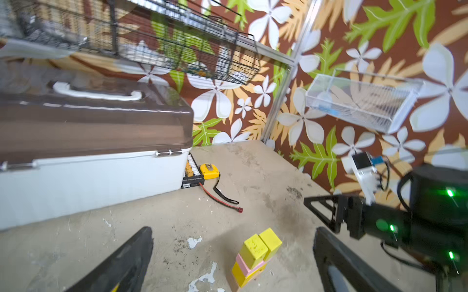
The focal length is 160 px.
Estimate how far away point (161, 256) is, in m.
0.303
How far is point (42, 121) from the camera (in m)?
0.230
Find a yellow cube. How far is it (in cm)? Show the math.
Location: (254, 250)
Endpoints: (242, 259), (263, 243)
Apparent size = sqrt((263 - 242)^2 + (259 - 243)^2) = 26 px
True size ≈ 4.0 cm
Distance = focal length * true size / apparent size = 160 * 4.0 / 26 = 24.6 cm
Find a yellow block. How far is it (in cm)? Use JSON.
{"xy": [242, 280], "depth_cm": 26.3}
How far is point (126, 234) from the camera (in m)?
0.317
